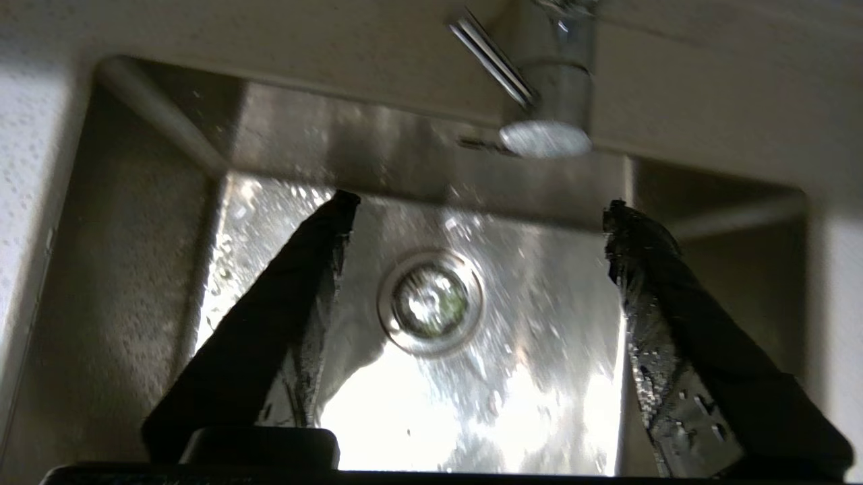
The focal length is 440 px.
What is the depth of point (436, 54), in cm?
29.2
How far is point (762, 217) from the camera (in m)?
0.367
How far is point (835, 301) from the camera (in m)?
0.345
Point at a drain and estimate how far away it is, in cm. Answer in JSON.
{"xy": [429, 298], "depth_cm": 50.4}
